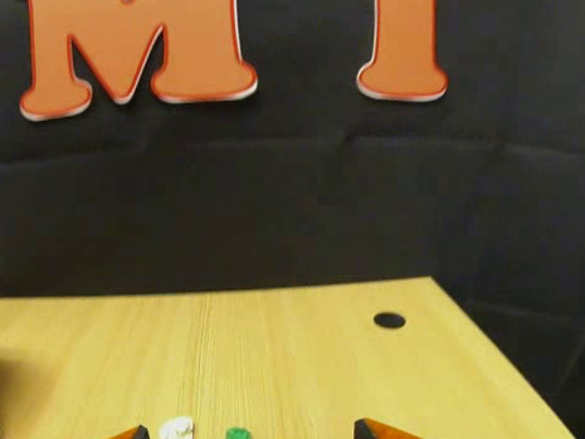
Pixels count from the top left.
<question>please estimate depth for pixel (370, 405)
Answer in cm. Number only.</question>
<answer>43.1</answer>
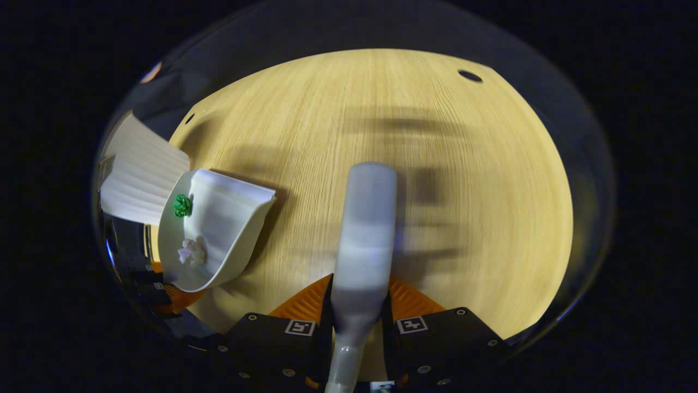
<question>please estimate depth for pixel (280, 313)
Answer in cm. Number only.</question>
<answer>8.4</answer>
